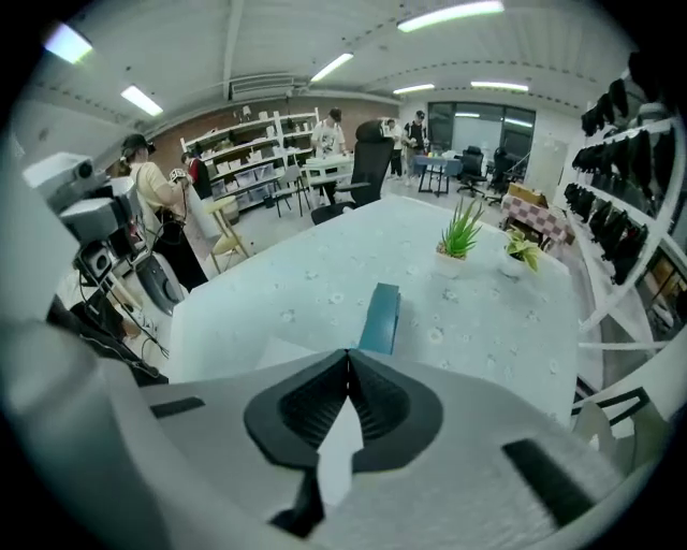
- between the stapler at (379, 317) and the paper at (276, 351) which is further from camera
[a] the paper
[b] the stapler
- [a] the paper
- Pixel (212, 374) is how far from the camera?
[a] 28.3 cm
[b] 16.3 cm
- [b] 16.3 cm
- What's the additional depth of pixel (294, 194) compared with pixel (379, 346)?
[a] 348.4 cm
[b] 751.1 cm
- [a] 348.4 cm
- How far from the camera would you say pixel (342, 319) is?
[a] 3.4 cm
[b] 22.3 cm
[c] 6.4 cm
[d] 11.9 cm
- [b] 22.3 cm
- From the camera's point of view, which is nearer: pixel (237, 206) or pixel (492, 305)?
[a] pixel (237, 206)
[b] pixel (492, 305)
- [b] pixel (492, 305)
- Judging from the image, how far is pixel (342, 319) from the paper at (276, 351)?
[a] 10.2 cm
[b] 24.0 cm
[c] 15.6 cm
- [a] 10.2 cm
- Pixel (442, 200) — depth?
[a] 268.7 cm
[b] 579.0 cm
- [a] 268.7 cm
